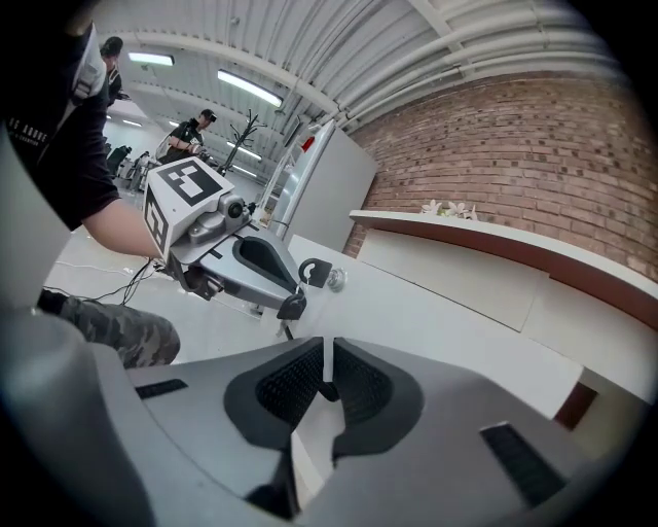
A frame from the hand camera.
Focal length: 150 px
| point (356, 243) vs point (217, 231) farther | Point (356, 243). |
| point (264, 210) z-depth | 2196 millimetres. |
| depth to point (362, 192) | 1247 millimetres. |
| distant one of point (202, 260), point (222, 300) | Point (222, 300). |
